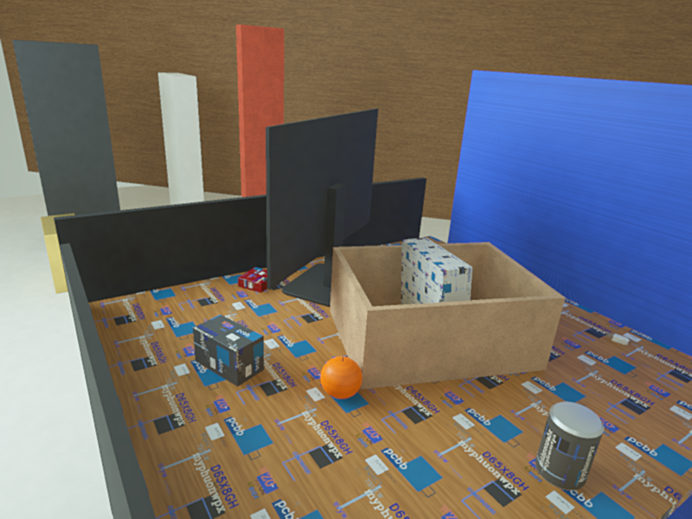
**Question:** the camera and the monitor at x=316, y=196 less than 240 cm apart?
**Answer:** Yes.

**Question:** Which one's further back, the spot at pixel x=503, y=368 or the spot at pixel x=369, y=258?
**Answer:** spot at pixel x=369, y=258

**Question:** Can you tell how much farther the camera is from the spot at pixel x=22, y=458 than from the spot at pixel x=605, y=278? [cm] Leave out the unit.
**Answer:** 34.5

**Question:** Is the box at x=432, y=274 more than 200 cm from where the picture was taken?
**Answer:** No.

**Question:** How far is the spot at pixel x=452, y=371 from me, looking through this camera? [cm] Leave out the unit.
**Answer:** 92.9

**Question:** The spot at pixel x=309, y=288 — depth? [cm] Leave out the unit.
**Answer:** 125.1

